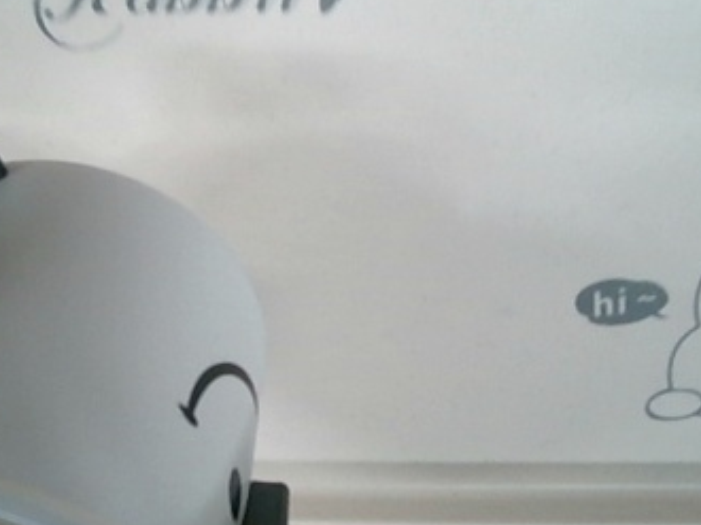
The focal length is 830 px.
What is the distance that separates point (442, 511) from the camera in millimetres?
282

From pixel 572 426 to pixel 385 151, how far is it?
0.373ft

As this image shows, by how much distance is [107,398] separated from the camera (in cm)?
12.2

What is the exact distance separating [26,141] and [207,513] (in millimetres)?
145

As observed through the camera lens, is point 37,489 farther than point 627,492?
No

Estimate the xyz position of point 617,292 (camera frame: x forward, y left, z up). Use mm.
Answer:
(259, -81, -9)

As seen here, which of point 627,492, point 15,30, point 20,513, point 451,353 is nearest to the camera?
point 20,513

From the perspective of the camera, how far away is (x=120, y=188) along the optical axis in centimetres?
15.8

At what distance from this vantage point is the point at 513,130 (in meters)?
0.24

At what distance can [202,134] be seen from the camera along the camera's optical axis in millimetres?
232

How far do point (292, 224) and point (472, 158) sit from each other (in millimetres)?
56

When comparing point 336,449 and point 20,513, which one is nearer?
point 20,513

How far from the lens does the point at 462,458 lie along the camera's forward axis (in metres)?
0.28

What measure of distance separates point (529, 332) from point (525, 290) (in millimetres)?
15

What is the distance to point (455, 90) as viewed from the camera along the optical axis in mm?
231

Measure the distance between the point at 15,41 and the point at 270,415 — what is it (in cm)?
14.0

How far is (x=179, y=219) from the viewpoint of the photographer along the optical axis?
163 millimetres

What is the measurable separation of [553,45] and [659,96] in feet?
0.11

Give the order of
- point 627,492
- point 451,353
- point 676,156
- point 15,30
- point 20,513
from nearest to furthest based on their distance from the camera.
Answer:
point 20,513, point 15,30, point 676,156, point 451,353, point 627,492

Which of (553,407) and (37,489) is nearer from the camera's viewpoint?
(37,489)

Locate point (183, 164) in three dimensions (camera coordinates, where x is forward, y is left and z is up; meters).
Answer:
(0.236, 0.049, 0.028)

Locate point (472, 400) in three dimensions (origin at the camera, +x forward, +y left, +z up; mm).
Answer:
(273, -39, -45)

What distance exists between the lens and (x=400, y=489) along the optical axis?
28.3cm
